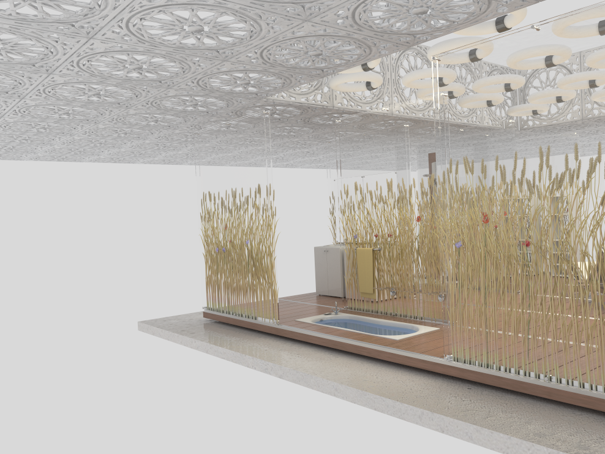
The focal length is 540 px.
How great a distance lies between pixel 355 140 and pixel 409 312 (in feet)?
7.63

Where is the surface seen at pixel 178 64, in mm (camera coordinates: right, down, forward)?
(-1178, -1542, 5168)

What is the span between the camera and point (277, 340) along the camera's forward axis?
21.2 feet

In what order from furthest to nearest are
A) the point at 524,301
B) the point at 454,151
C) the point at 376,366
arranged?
the point at 376,366, the point at 454,151, the point at 524,301

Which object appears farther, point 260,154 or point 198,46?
point 260,154

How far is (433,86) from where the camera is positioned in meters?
4.61

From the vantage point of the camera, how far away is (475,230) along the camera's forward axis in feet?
14.3

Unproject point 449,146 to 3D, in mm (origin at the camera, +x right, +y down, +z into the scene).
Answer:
(1225, -672, 4512)

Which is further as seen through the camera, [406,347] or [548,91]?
[406,347]

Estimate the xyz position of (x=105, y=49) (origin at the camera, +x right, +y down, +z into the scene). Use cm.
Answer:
(-168, -151, 463)

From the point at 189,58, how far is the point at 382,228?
10.4ft

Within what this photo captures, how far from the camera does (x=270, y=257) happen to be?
6.60m

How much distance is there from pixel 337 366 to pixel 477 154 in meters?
2.39

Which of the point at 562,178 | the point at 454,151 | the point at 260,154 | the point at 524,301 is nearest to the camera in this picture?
the point at 562,178

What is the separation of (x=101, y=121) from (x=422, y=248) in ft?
15.8

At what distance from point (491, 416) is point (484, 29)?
3.59 meters

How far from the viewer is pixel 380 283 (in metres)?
6.90

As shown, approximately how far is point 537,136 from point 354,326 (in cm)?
334

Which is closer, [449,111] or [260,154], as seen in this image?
[449,111]

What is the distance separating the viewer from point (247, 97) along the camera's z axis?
669cm

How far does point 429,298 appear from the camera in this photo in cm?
631

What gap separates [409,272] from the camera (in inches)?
257

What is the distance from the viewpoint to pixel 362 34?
178 inches
